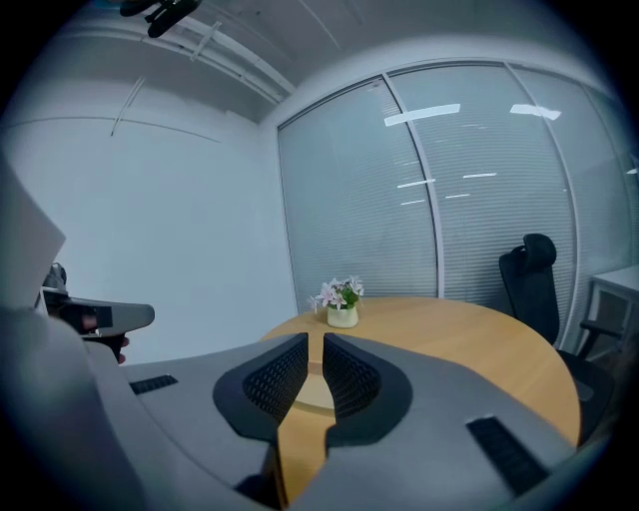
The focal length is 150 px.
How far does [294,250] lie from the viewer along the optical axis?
1227 millimetres

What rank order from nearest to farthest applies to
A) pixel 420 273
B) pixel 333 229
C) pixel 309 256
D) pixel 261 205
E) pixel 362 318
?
1. pixel 362 318
2. pixel 420 273
3. pixel 333 229
4. pixel 309 256
5. pixel 261 205

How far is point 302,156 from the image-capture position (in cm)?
109.7

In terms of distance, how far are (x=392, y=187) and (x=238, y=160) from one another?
1270mm

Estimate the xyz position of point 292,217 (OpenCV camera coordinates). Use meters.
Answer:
(-0.217, -0.332, 1.205)

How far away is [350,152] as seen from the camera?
2.971 feet

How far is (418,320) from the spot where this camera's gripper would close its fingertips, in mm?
586

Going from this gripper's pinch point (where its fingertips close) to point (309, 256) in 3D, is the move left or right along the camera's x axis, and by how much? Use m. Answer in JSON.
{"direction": "left", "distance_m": 0.067}

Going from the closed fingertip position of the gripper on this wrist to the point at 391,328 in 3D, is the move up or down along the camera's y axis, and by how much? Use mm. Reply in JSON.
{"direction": "down", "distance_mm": 205}

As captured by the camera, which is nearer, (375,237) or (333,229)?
(375,237)

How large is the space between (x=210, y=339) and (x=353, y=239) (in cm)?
118.7

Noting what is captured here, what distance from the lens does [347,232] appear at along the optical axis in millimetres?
990

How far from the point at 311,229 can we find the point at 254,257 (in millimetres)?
523

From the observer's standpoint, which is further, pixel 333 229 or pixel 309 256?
pixel 309 256

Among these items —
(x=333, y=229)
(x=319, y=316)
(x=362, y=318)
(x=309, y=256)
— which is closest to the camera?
(x=362, y=318)

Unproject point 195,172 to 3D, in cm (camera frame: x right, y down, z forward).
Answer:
(-87.4, -60.7, 80.8)

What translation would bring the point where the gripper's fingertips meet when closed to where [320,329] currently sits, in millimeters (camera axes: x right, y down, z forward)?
(17, 235, 460)

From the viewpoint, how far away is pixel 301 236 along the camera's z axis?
1.179 meters

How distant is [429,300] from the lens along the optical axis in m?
0.660

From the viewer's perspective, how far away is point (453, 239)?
0.669 meters

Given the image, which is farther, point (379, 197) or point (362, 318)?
point (379, 197)

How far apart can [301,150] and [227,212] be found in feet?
2.558

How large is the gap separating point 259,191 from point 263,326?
120.8 cm

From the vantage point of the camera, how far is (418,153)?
0.695m

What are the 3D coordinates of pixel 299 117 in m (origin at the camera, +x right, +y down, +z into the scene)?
(-0.176, -1.270, 1.068)

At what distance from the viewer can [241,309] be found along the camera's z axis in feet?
3.403

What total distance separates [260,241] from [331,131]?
3.486 ft
